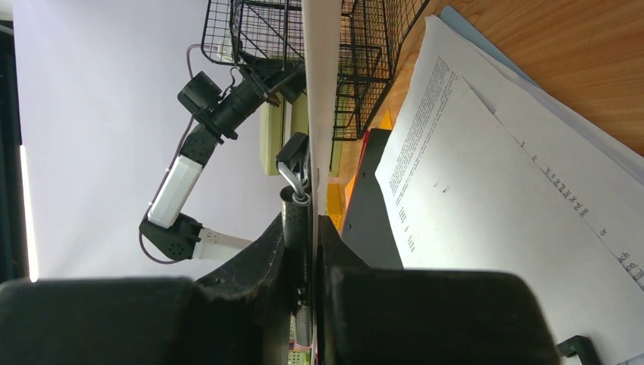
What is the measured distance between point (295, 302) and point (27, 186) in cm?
127.1

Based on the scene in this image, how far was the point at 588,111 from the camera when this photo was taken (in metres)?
0.161

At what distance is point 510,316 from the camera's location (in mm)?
31

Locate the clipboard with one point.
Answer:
[322, 91]

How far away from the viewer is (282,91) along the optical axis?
66.8 centimetres

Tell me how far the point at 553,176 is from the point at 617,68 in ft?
0.186

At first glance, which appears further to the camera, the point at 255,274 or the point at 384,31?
the point at 384,31

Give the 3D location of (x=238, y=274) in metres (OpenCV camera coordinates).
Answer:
(-0.019, 0.022, 0.078)

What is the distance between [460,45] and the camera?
27.4cm

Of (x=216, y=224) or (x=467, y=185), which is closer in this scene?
(x=467, y=185)

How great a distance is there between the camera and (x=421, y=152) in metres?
0.332

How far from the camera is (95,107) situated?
3.267 ft

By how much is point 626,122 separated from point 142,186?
1.153 m

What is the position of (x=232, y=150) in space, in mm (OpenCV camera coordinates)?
(-282, -97, 1069)

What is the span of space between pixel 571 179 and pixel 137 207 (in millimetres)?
1152

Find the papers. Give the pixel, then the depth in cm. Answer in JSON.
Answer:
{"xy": [494, 204], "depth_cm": 22.1}

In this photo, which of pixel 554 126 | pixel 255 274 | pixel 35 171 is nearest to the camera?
pixel 255 274

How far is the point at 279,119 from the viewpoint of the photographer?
2.458 ft

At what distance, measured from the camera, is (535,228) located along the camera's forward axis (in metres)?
0.185
